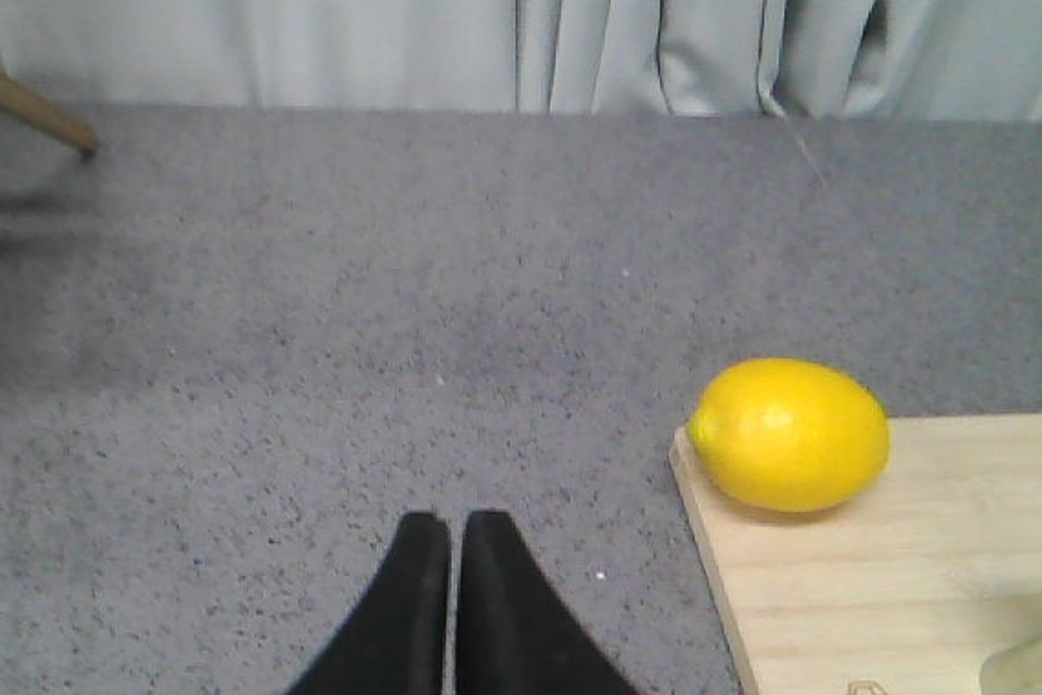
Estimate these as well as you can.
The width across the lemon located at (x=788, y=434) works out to 0.079 m.
